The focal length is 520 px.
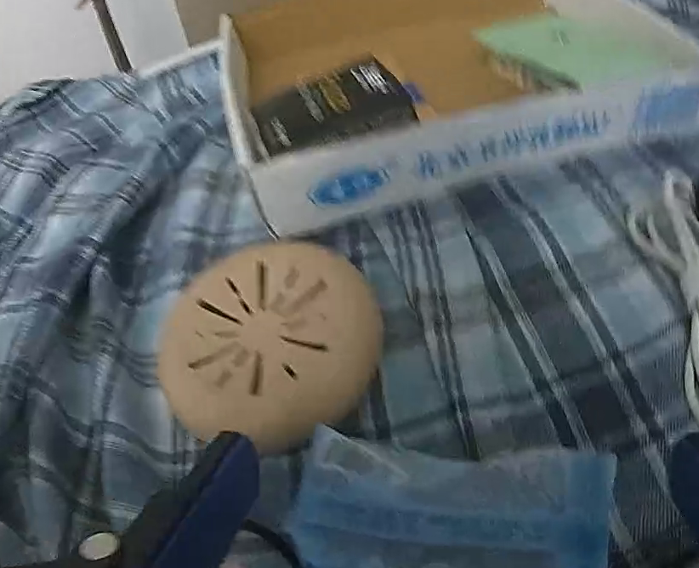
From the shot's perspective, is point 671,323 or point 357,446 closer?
point 357,446

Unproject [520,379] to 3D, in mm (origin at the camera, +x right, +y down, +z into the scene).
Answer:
(55, 31, 160)

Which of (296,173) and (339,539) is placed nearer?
(339,539)

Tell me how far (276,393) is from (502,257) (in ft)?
0.33

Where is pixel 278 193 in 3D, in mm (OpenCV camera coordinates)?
(-28, -34, 198)

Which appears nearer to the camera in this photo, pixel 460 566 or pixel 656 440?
pixel 460 566

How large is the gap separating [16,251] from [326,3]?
9.56 inches

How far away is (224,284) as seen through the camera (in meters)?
0.19

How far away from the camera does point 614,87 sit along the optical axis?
0.642 feet

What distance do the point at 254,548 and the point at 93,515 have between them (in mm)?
63

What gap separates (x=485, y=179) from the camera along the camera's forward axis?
0.22 meters

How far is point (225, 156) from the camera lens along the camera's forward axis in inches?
10.74

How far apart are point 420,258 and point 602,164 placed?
0.10 m

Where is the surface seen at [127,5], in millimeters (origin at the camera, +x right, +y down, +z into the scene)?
(-695, -795, 1286)

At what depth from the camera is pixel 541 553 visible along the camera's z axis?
9.9 cm

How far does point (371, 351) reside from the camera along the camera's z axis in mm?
167

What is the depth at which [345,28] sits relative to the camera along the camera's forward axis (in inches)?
13.02

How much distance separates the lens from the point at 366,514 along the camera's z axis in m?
0.12

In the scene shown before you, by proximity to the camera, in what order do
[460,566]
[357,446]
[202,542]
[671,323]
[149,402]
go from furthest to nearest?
[149,402], [671,323], [357,446], [460,566], [202,542]

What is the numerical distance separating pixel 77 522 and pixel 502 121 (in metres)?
0.22

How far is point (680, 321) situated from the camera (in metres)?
0.16

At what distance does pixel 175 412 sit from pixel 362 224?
0.348ft

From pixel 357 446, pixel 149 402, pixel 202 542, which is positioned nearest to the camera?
pixel 202 542
